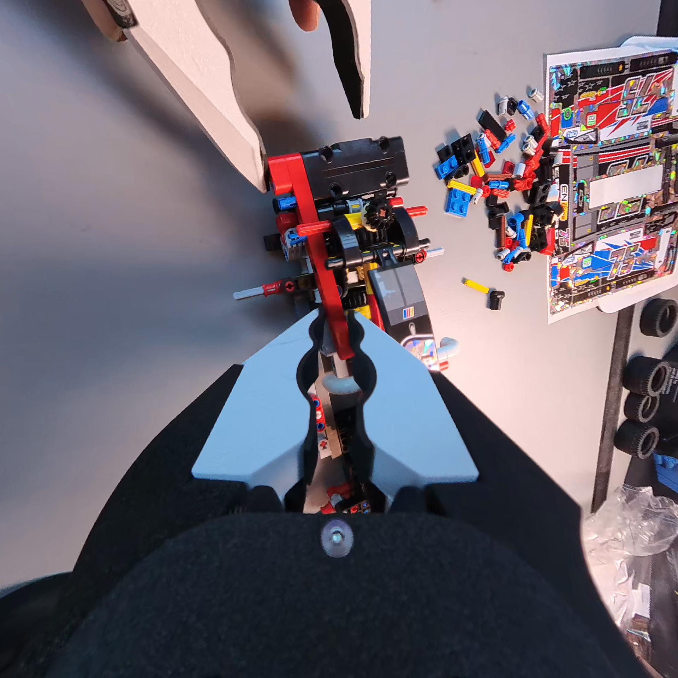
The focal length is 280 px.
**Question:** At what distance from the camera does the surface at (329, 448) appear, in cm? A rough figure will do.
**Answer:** Measured from the camera, the surface at (329, 448) is 19cm away.

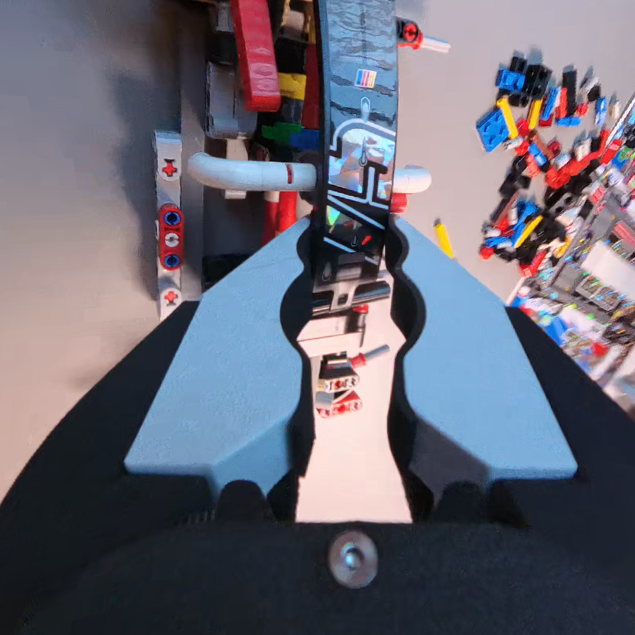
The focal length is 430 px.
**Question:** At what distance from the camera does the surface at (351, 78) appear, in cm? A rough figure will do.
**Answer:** Measured from the camera, the surface at (351, 78) is 10cm away.

